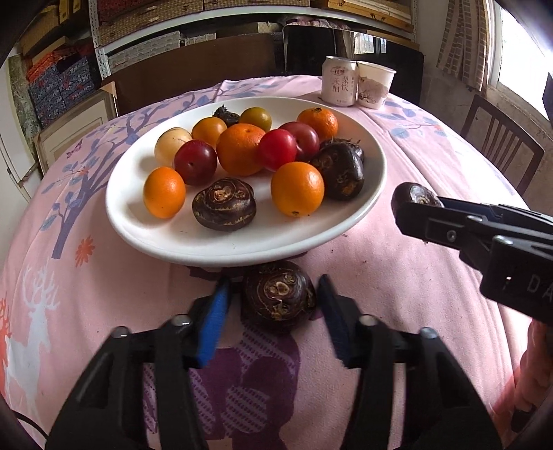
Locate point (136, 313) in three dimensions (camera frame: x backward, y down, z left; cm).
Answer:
(-11.3, 5.7, 9.2)

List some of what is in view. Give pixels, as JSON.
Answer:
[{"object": "dark brown round water chestnut", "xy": [278, 295]}, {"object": "wide white ceramic plate", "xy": [166, 238]}]

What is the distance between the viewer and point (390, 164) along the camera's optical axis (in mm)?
203

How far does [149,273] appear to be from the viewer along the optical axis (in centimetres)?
13.1

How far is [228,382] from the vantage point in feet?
0.298

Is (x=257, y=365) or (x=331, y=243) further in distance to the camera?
(x=331, y=243)

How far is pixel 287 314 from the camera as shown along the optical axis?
0.097 metres

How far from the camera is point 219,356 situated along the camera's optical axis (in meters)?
0.100

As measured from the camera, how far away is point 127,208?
13.8 cm

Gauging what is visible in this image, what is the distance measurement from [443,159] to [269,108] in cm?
24.8

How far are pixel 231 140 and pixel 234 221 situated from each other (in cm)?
6.8

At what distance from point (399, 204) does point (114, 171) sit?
23.0 cm

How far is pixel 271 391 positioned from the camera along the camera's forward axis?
0.088 metres

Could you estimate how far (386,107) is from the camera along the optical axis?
316 millimetres

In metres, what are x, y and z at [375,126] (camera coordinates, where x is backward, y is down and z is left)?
(-0.264, -0.150, -0.152)

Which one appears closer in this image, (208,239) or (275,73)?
(208,239)

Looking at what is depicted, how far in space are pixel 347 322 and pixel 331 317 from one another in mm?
13
